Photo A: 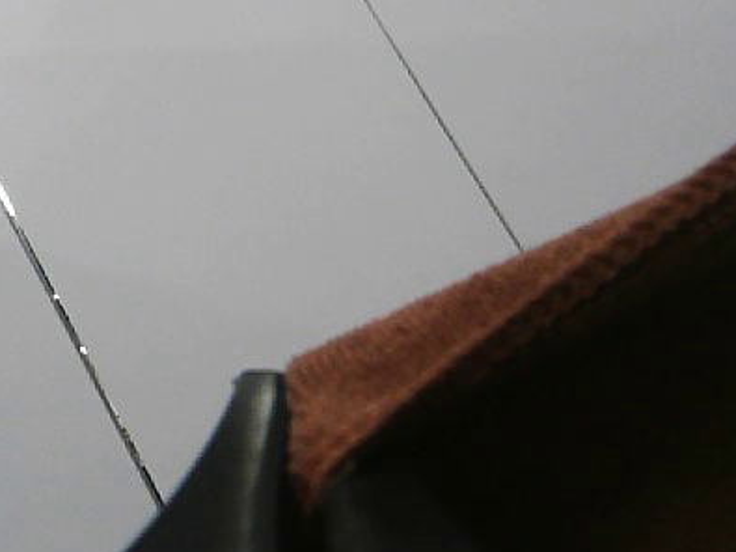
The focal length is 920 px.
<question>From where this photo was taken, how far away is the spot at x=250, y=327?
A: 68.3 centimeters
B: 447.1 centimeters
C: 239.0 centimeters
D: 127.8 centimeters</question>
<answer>A</answer>
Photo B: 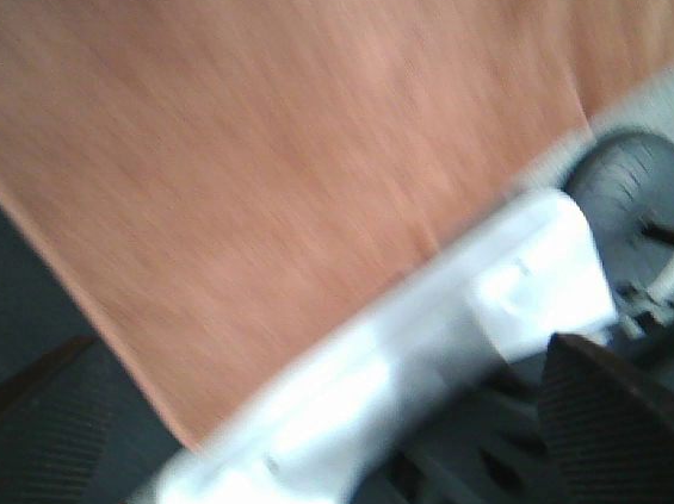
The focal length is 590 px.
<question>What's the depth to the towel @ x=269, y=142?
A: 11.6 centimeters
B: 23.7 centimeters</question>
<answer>B</answer>
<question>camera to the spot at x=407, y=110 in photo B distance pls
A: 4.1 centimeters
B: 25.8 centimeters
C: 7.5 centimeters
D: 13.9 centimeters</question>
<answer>B</answer>
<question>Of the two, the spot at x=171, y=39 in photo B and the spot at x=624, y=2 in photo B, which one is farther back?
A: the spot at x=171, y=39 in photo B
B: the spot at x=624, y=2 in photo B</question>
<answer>B</answer>
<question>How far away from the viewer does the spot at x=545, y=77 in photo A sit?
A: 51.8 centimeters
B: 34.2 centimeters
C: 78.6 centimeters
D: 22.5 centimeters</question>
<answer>C</answer>
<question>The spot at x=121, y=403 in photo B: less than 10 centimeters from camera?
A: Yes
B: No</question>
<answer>B</answer>
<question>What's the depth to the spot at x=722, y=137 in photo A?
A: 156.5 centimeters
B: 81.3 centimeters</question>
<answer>B</answer>
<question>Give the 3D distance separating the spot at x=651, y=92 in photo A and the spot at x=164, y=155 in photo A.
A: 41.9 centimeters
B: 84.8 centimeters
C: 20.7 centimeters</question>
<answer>A</answer>
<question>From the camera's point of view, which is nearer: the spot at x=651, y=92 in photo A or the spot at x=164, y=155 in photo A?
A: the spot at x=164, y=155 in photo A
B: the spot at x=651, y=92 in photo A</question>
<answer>A</answer>
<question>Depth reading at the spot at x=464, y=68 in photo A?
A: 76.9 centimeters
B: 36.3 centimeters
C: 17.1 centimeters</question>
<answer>A</answer>
